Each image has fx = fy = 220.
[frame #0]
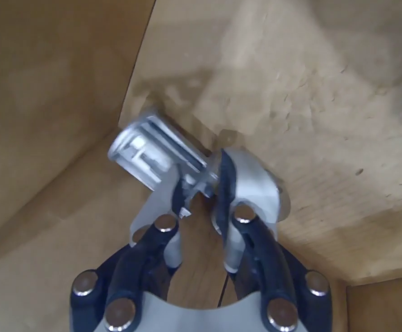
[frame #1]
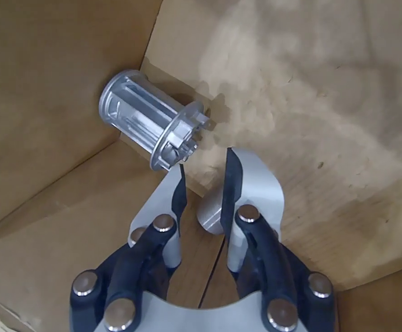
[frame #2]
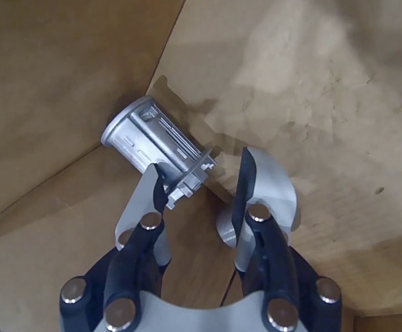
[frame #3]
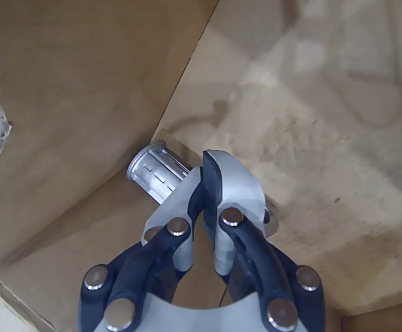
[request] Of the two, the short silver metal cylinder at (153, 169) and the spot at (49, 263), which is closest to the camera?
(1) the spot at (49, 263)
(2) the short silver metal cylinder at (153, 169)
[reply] 1
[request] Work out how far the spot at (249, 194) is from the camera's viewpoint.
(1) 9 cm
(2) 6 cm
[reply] 1
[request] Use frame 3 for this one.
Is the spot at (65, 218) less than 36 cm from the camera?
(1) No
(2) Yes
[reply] 2
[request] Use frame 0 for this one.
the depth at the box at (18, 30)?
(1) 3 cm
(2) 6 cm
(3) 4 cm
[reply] 2
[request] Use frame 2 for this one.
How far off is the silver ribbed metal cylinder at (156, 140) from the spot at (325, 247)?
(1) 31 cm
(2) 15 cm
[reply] 2
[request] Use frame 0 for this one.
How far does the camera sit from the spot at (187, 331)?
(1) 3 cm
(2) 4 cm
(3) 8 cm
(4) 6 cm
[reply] 4
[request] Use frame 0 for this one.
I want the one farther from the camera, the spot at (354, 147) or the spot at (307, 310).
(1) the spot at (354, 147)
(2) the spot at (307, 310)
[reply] 1
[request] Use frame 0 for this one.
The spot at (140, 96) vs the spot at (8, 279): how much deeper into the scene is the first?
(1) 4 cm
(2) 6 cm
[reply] 1
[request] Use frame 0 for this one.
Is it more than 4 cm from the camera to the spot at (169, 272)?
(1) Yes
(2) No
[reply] 1
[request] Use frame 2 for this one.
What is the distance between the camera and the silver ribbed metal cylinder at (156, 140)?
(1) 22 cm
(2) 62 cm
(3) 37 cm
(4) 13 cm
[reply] 4
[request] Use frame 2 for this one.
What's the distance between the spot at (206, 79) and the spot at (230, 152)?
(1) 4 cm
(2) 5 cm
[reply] 2
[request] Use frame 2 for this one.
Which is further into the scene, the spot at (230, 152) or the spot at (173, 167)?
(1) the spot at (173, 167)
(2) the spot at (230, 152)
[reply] 2
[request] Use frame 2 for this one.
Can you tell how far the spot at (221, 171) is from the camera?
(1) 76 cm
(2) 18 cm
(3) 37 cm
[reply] 2
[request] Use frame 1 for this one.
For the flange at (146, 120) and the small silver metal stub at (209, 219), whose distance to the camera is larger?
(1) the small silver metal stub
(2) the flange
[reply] 1
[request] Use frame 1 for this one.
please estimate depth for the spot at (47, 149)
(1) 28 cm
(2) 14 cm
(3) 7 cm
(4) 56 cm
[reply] 2
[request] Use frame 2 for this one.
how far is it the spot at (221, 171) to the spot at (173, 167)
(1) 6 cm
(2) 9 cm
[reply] 1
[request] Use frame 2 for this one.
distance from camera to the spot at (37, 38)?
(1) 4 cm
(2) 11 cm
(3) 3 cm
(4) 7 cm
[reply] 4
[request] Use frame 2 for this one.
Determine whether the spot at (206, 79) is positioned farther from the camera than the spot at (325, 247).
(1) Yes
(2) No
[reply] 2
